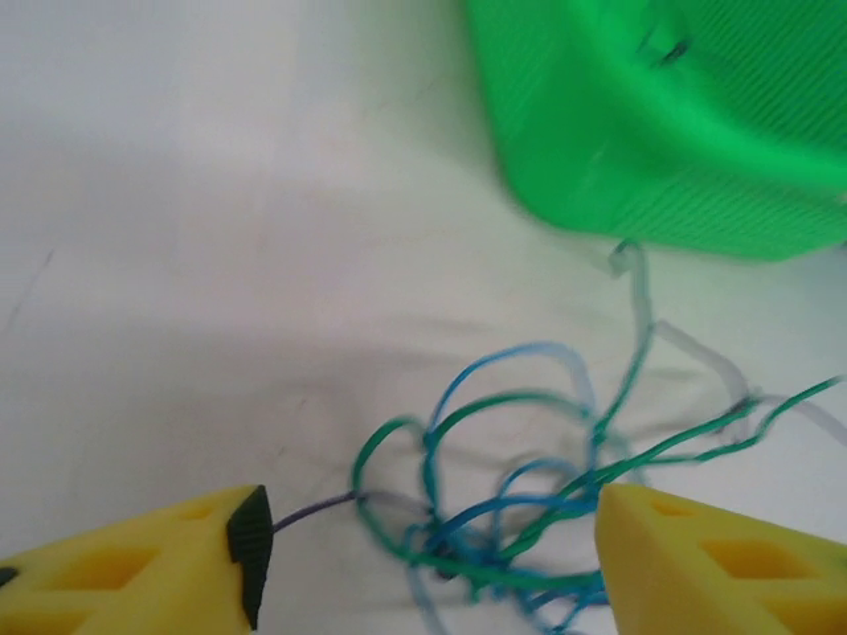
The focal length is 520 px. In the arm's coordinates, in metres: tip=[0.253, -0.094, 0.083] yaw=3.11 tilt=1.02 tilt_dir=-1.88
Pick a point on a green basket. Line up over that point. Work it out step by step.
Green basket: at (675, 122)
Going straight down, the gripper lands at: (331, 549)
Offset right in the image ≈ 0.076 m
Offset up in the image ≈ 0.116 m
Image right, in the arm's axes = (cos(yaw), sin(yaw)) = (cos(3.11), sin(3.11)) = (-1.000, 0.032)
Image up, in the arm's axes = (-sin(yaw), cos(yaw)) = (-0.032, -1.000)
Move = offset right × image right + offset up × image up = 0.076 × (-1.000, 0.032) + 0.116 × (-0.032, -1.000) = (-0.080, -0.114) m
New position = tip + move = (0.253, -0.094) + (-0.080, -0.114) = (0.173, -0.208) m
Length of the move = √((-0.080)² + (-0.114)²) = 0.139 m
Already lined up (within 0.02 m)? 0.139 ≥ 0.02, so no
